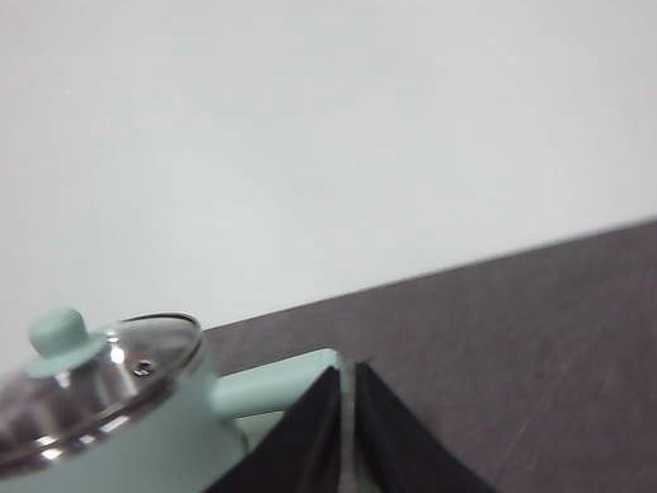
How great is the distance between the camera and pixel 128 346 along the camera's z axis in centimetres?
38.6

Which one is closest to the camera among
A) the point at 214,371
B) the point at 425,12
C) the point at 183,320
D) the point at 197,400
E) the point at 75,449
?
the point at 75,449

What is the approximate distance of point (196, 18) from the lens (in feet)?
2.291

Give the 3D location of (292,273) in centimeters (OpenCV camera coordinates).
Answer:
(-4.9, 3.8, 79.4)

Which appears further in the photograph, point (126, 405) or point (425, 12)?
point (425, 12)

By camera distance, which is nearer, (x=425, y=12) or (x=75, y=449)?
(x=75, y=449)

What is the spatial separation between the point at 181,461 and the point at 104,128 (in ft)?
1.787

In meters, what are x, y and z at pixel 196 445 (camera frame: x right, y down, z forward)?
(-0.078, 0.117, 0.340)

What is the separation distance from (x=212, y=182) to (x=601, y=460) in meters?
0.562

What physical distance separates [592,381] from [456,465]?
0.409m

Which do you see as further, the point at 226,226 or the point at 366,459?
the point at 226,226

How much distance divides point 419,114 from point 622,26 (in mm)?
243

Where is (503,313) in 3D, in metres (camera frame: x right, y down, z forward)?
(0.182, 0.069, 0.590)

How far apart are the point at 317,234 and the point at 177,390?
1.494 feet

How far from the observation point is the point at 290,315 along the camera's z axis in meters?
0.774

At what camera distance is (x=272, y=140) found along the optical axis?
28.93 inches

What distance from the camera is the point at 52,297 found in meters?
0.839

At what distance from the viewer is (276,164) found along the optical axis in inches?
29.34

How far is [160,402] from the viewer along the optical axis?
1.061 feet

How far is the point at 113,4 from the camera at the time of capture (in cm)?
70.4

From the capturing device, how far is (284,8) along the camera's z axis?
68.3 centimetres

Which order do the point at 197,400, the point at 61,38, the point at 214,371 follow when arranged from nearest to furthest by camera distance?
1. the point at 197,400
2. the point at 214,371
3. the point at 61,38

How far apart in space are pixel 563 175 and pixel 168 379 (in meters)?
0.559
